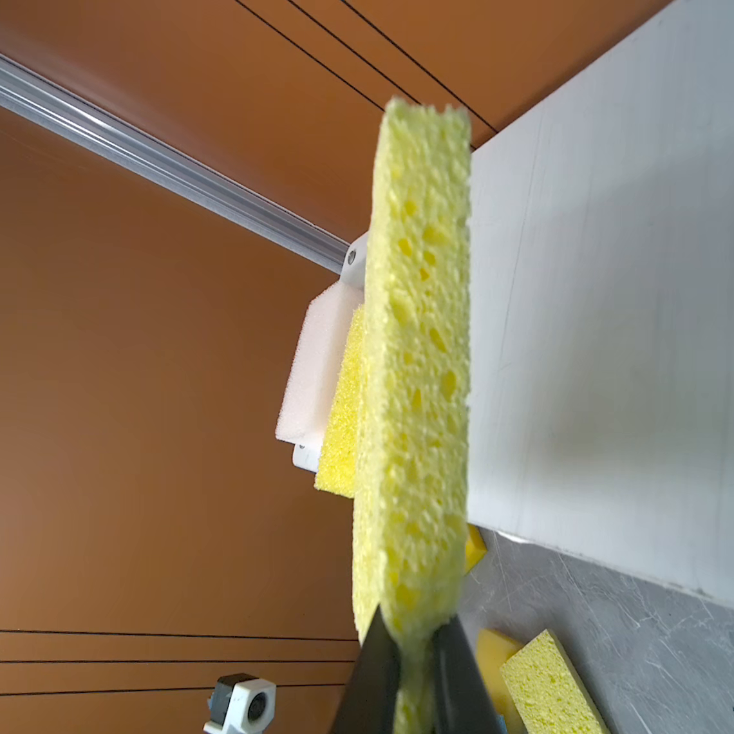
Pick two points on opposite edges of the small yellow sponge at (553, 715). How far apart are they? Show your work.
Real size ≈ 7.7 cm
Opposite edges: (527, 730), (590, 697)
Size in the image = √((590 - 527)² + (730 - 697)²) = 71 px
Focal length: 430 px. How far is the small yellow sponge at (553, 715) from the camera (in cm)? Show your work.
Distance = focal length × real size / size in the image = 430 × 7.7 / 71 = 46.6 cm
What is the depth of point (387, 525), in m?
0.074
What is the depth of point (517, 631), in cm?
54.7
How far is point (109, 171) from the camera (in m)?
0.616
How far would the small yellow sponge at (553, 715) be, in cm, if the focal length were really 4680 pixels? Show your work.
Distance = focal length × real size / size in the image = 4680 × 7.7 / 71 = 507.5 cm
